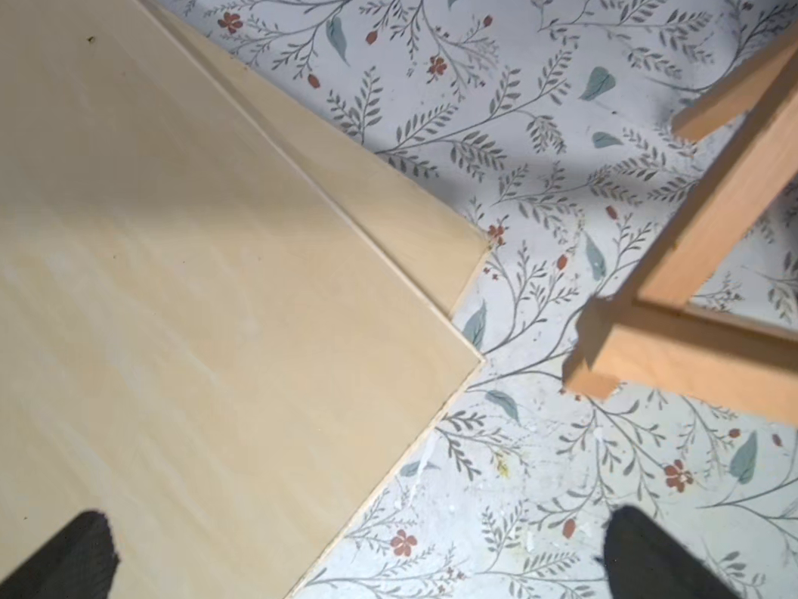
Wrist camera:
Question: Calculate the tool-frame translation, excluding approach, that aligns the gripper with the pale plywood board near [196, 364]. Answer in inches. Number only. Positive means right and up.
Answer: (-3.0, -2.8)

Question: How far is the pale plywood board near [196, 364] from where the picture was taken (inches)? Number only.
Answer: 9.7

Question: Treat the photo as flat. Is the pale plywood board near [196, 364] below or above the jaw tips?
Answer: above

